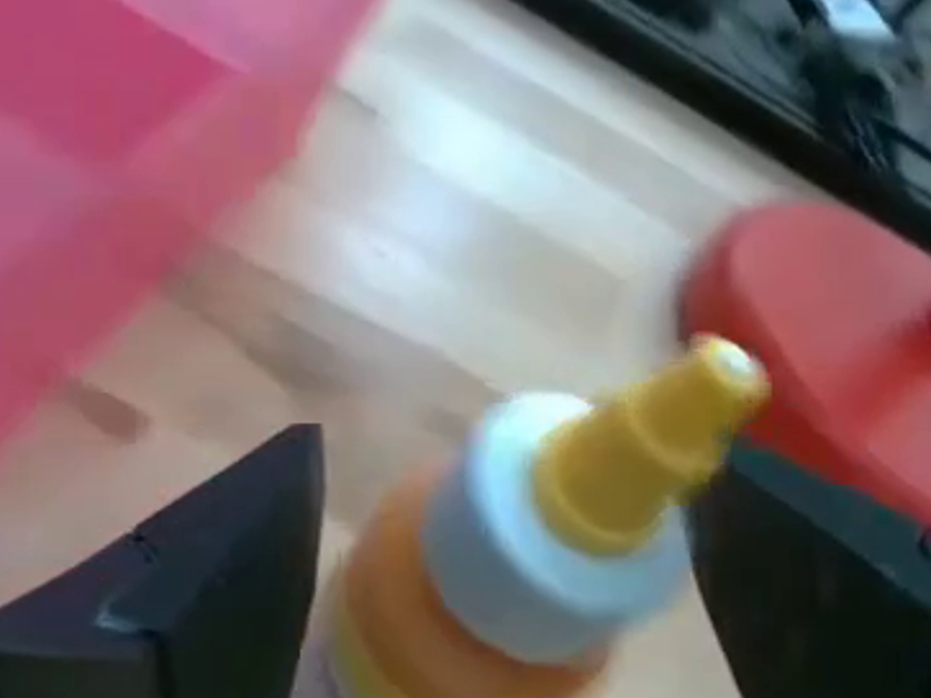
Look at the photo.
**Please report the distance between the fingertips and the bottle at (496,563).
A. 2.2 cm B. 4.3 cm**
A

